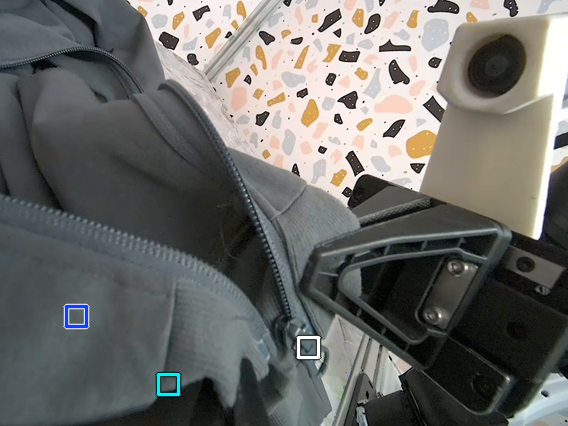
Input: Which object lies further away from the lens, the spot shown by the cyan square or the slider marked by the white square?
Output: The slider marked by the white square
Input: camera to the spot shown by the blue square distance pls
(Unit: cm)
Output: ~6.2 centimetres
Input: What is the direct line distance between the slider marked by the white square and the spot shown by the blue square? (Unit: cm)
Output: ~7.6 centimetres
